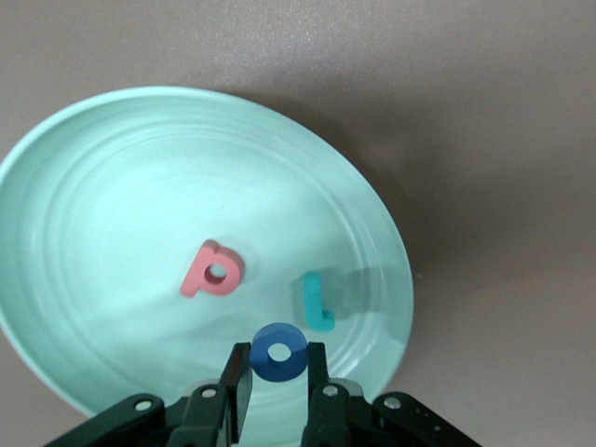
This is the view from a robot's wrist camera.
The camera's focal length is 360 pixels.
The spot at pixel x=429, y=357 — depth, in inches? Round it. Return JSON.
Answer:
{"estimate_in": 8}
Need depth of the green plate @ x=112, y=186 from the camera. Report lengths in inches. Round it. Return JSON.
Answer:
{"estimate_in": 7}
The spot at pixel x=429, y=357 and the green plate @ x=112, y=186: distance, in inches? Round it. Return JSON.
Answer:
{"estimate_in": 7}
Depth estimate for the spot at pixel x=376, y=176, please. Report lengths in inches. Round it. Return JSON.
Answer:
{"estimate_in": 6}
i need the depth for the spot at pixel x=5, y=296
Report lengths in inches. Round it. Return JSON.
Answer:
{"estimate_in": 7}
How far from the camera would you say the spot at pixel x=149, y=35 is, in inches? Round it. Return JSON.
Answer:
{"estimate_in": 6}
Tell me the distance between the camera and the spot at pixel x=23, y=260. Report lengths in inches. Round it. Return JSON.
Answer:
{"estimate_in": 7}
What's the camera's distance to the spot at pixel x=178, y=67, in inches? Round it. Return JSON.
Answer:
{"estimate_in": 6}
